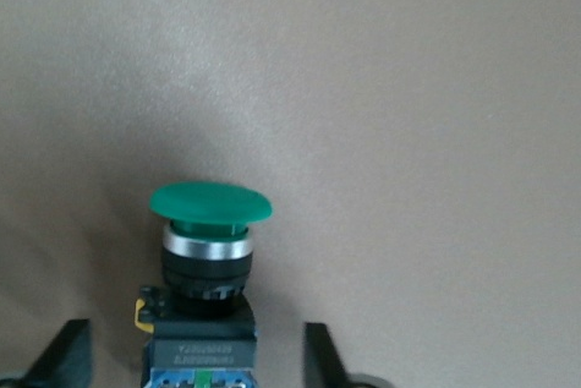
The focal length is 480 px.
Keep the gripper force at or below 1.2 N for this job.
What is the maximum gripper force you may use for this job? 1.2 N
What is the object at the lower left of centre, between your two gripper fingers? A green mushroom-head push button
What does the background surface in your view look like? It is a plain, smooth grey-beige surface with soft shadows on the left.
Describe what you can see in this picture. A green mushroom-head push button with a silver collar and a black body sits against a plain grey-beige surface, with dark gripper fingers on either side at the bottom edge.
